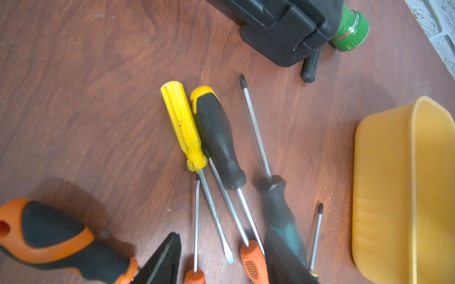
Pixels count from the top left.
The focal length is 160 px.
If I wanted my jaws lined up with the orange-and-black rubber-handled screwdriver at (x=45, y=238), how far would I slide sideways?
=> 0.096m left to line up with the orange-and-black rubber-handled screwdriver at (x=45, y=238).
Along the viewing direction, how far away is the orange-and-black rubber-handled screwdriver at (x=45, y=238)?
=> Its depth is about 0.085m.
